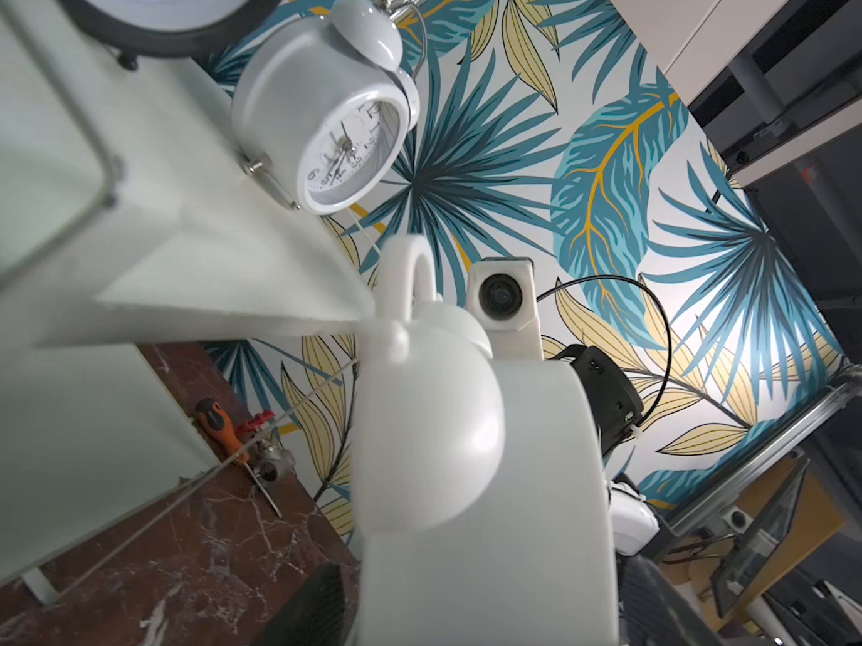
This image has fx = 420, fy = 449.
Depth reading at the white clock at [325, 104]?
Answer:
~19.6 cm
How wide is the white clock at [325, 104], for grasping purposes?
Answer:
~9.3 cm
